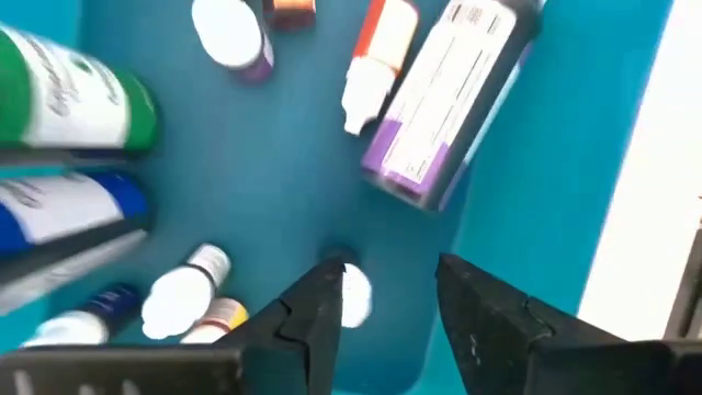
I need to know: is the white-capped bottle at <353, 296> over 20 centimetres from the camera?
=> no
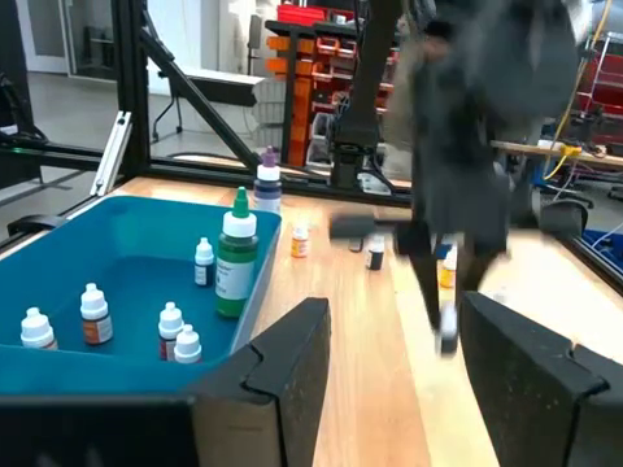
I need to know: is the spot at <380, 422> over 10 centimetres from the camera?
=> yes
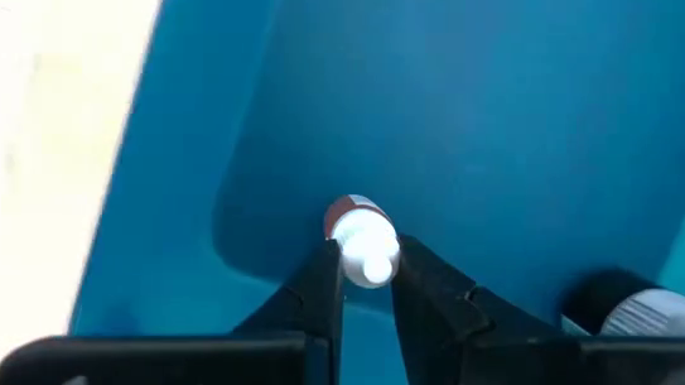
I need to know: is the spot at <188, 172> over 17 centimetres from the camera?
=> no
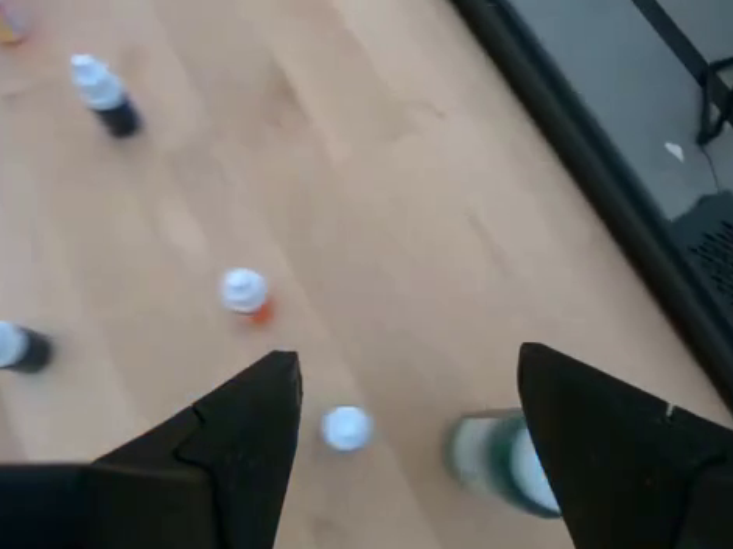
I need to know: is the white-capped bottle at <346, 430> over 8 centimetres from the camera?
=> yes
